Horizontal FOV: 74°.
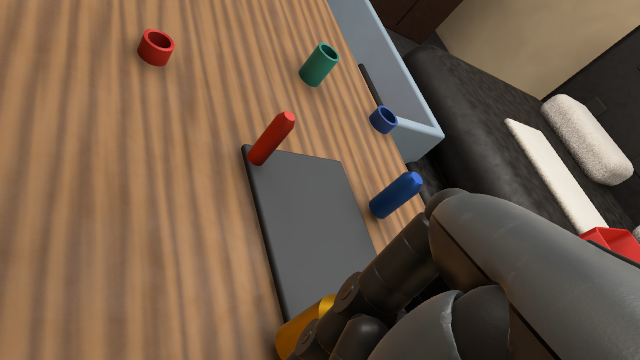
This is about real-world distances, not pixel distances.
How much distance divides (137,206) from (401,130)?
4.651ft

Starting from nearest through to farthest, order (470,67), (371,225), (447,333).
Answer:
1. (447,333)
2. (371,225)
3. (470,67)

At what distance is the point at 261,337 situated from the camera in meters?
0.338

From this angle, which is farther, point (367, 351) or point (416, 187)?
point (416, 187)

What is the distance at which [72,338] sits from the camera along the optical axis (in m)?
0.262

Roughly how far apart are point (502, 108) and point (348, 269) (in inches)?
78.06

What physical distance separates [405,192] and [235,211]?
7.55 inches

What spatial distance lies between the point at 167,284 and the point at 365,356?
0.231 m

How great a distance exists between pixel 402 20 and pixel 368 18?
134.9cm

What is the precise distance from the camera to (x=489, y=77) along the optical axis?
2.346 meters

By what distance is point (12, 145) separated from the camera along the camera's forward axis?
309mm

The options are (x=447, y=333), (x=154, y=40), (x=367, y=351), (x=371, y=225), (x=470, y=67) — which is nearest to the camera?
(x=447, y=333)

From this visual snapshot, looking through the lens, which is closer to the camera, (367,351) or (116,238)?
(367,351)

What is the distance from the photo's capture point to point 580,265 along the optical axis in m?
0.073

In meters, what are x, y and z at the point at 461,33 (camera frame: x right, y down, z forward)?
(1.365, -1.413, 4.074)

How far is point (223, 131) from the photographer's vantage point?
0.449m

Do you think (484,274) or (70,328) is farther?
(70,328)

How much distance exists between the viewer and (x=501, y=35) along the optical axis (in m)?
3.750

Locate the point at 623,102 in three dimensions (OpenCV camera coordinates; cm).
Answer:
(186.2, -47.5, 259.1)

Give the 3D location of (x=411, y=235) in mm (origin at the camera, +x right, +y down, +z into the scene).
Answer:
(30, 18, 137)

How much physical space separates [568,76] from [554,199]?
1979 millimetres

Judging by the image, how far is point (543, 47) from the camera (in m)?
3.452

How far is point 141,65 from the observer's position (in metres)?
0.434
